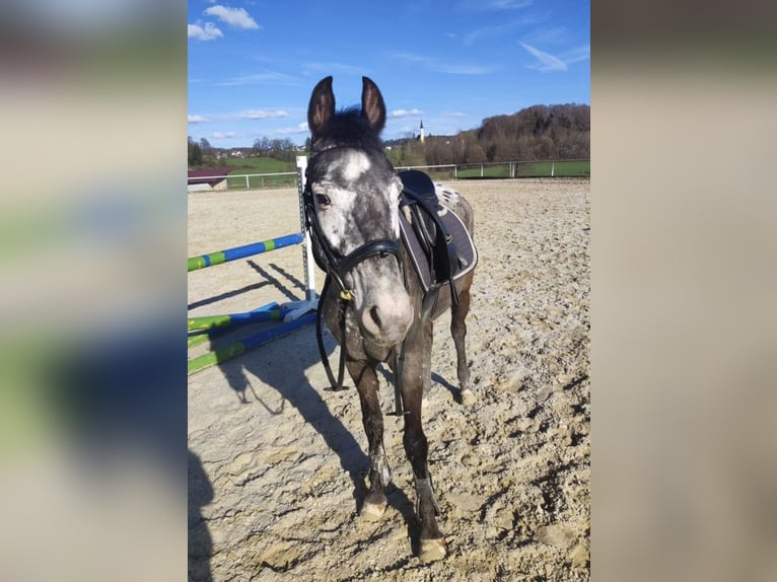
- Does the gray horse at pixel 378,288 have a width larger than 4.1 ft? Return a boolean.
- False
